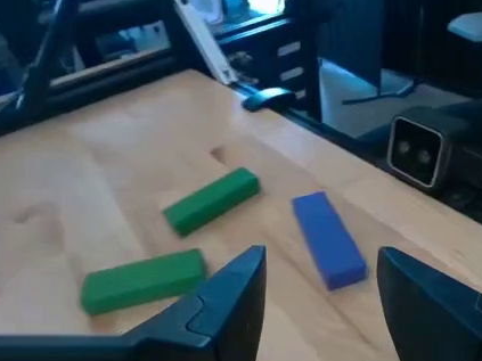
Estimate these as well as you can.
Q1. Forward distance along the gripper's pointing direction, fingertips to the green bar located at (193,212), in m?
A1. around 0.154 meters

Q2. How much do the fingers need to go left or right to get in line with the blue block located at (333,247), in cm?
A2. 1.7 centimeters right

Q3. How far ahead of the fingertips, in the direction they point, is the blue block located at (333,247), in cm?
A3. around 10.7 centimeters

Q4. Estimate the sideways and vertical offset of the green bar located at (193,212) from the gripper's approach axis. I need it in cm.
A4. 8.0 centimeters left, 4.2 centimeters down

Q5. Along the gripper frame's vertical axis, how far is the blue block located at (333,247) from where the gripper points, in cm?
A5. 4.7 centimeters down

